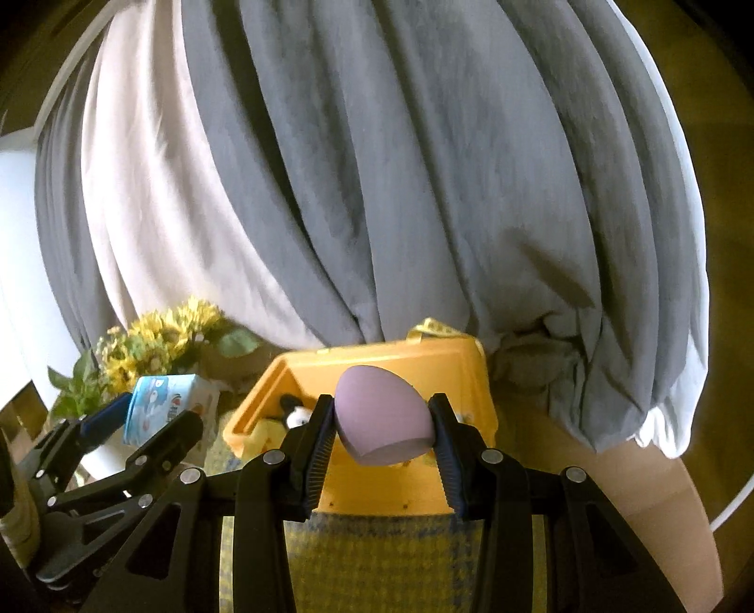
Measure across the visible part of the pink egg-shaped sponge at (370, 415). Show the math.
Actual span ≈ 3.4 cm
Edges: (336, 421), (427, 406)
Span in pixels = √((427 - 336)² + (421 - 406)²) = 92 px
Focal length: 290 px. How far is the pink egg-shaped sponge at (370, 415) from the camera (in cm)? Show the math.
Depth = focal length × actual span / span in pixels = 290 × 3.4 / 92 = 10.7 cm
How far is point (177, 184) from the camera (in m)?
0.395
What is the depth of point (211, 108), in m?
0.325
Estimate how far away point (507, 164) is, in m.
0.266
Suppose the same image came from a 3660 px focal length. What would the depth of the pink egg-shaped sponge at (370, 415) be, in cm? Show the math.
Depth = focal length × actual span / span in pixels = 3660 × 3.4 / 92 = 135.3 cm
